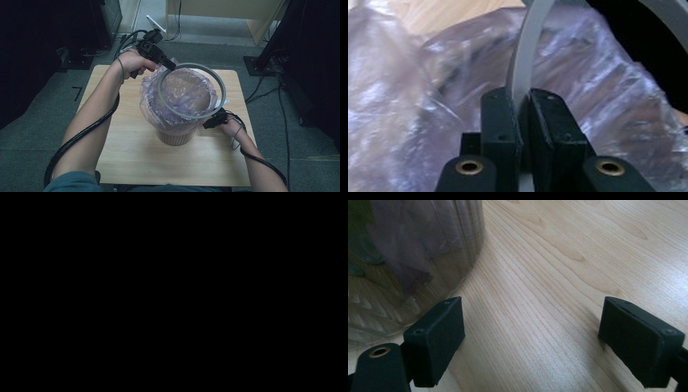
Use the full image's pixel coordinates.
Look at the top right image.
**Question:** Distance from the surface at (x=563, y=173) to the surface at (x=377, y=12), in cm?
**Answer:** 38.1 cm

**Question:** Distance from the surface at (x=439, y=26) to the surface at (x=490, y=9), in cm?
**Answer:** 9.7 cm

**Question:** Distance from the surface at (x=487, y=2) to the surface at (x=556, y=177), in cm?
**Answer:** 45.5 cm

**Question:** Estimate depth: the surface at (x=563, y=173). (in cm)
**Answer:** 7.8 cm

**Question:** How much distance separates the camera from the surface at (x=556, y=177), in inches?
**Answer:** 3.1 in

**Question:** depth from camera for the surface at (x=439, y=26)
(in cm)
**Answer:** 43.8 cm

